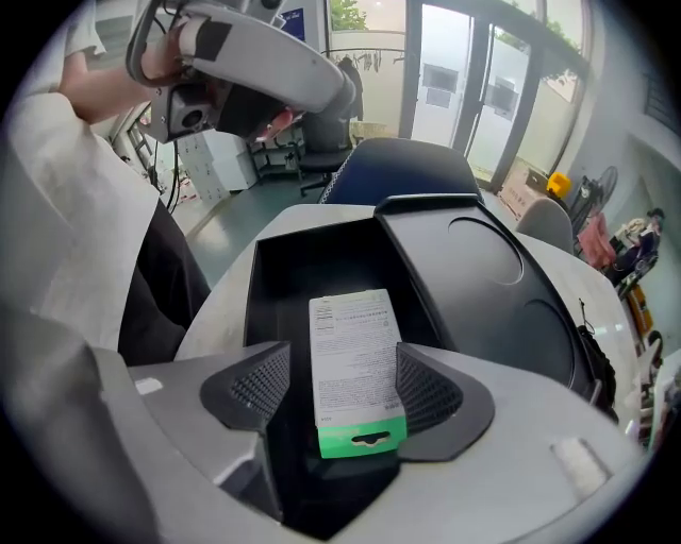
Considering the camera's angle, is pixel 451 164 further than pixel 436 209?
Yes

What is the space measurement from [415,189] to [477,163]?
2.43m

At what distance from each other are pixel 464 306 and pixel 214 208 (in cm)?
268.2

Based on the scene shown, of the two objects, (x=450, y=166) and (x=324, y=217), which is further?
(x=450, y=166)

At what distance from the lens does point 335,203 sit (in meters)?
0.34

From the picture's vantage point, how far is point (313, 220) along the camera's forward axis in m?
0.25

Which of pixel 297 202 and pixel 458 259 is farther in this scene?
pixel 297 202

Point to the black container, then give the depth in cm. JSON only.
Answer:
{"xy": [286, 266], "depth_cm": 17.2}

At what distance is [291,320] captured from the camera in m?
0.15

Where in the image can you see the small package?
(354,361)

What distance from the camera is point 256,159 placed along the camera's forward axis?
1.87m

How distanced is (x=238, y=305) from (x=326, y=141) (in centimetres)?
173.3

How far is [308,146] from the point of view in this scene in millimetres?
1403

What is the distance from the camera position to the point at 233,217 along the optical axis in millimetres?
1620

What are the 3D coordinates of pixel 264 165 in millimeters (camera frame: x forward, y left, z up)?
(2012, 1127, 1483)

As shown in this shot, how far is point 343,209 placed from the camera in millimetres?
270

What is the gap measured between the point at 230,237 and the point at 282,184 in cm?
100.1

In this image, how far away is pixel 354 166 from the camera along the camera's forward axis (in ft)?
1.09

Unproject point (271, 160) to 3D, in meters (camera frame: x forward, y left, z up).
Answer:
(1.954, 0.986, 1.498)
